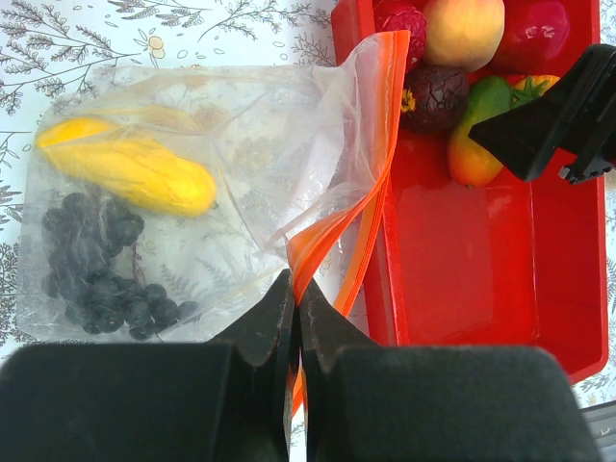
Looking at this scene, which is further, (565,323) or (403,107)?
(565,323)

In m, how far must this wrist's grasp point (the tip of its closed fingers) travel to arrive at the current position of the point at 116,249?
0.191

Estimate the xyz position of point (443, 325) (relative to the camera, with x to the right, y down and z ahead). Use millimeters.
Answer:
(164, 105, 433)

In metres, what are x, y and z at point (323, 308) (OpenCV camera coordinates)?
(0.006, 0.020, 0.102)

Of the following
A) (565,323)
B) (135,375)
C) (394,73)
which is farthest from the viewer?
(565,323)

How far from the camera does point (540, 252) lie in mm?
473

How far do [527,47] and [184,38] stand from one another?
0.331 metres

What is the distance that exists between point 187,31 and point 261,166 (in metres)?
0.126

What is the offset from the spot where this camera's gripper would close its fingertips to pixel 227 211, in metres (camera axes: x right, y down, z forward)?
(-0.063, -0.038, 0.184)

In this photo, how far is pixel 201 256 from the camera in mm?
328

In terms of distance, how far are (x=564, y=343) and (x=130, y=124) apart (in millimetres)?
540

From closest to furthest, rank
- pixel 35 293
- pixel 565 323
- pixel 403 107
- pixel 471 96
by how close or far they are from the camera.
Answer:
pixel 35 293 → pixel 403 107 → pixel 471 96 → pixel 565 323

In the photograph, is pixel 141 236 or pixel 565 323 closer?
pixel 141 236

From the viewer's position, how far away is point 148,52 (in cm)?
30.0

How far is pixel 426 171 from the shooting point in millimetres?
407

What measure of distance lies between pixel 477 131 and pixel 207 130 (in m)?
0.241

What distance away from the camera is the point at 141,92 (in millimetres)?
300

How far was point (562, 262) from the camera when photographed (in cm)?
45.1

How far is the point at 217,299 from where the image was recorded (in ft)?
1.100

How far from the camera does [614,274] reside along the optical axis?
56.2 cm

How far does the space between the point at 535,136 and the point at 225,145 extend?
9.92 inches

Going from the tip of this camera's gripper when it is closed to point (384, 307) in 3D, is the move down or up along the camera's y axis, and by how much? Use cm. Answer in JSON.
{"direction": "down", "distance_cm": 4.7}

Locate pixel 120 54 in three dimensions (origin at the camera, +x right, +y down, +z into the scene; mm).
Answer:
(-141, -141, 292)

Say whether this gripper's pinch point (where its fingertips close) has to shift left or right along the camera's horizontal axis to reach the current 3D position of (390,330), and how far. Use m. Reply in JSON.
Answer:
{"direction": "right", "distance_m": 0.080}

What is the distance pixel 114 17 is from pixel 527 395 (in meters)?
0.355

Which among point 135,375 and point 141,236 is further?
point 141,236

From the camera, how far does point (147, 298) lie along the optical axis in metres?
0.287
